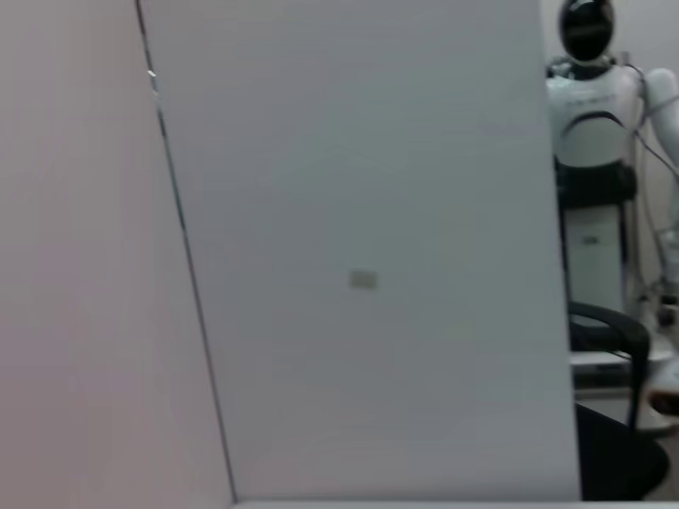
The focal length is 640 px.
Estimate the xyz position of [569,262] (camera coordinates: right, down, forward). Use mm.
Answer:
(862, 19, 2368)

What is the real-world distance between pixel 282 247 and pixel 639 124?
5.729ft

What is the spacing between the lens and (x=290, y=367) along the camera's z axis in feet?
2.438

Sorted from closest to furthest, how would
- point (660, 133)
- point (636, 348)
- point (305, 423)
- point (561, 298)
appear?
1. point (561, 298)
2. point (305, 423)
3. point (636, 348)
4. point (660, 133)

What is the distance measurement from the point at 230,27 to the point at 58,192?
24.6 centimetres

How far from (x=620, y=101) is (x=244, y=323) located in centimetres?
160.7

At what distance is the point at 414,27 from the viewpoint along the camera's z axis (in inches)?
24.49

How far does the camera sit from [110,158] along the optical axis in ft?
2.048

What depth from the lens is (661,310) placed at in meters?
2.135

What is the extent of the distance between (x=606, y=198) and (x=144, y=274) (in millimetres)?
1862

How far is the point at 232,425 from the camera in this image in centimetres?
77.7

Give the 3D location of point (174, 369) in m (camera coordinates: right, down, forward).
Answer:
(-0.171, 0.122, 0.702)

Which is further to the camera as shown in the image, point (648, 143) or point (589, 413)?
point (648, 143)

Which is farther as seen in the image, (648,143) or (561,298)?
(648,143)

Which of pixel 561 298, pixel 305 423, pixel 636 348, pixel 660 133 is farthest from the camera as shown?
pixel 660 133

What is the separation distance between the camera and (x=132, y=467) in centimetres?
62.9

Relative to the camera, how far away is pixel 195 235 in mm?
727

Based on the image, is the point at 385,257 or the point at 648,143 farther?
the point at 648,143

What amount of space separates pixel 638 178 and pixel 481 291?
1.933 m

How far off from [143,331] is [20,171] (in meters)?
0.206

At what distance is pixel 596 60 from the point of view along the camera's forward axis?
1913 mm

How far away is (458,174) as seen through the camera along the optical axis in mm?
647

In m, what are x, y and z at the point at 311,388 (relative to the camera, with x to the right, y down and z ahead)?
(-0.024, 0.151, 0.744)
